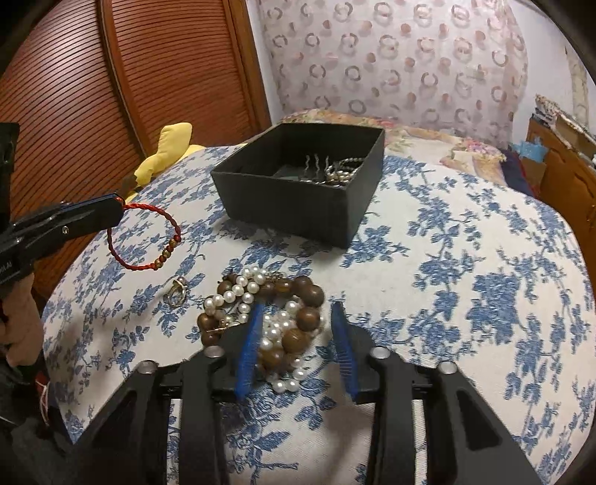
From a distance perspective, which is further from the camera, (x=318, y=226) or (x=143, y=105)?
(x=143, y=105)

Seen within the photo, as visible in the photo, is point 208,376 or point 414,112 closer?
point 208,376

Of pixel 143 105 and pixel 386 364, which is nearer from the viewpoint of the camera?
pixel 386 364

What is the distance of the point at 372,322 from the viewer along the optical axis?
134mm

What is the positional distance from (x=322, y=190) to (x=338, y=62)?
2.065m

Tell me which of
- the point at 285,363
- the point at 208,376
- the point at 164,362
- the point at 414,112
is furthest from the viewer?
the point at 414,112

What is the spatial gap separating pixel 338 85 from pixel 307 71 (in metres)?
0.315

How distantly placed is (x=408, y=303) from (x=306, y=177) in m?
0.182

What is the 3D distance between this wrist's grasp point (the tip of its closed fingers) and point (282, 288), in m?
0.024

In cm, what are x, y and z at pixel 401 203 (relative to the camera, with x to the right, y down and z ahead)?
(10.2, -4.7, 20.4)

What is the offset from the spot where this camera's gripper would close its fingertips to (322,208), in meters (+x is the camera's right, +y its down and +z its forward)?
(0.016, -0.066, 0.027)

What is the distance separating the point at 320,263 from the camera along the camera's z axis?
173mm

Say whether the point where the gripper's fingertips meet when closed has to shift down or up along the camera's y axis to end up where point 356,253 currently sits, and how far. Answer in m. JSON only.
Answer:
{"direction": "up", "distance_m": 0.035}

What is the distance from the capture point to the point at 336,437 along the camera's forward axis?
3.60 inches

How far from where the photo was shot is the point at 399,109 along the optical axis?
153.3 cm

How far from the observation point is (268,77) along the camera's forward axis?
1.755 meters

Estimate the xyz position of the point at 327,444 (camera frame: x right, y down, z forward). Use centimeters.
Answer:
(1.6, 10.2, 8.9)

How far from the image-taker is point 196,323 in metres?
0.154

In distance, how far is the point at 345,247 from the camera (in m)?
0.175

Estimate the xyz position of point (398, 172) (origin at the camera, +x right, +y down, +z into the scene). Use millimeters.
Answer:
(120, -94, 241)

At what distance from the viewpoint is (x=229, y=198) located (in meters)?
0.201

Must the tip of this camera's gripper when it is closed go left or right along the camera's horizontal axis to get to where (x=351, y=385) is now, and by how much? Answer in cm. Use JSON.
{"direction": "right", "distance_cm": 1.7}

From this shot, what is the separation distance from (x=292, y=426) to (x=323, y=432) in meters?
0.017

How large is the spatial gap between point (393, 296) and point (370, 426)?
0.279 ft

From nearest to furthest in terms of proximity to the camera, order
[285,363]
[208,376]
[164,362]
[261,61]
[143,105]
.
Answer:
[208,376], [285,363], [164,362], [143,105], [261,61]

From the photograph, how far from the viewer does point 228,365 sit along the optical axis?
71 millimetres

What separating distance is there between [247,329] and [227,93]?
1.284m
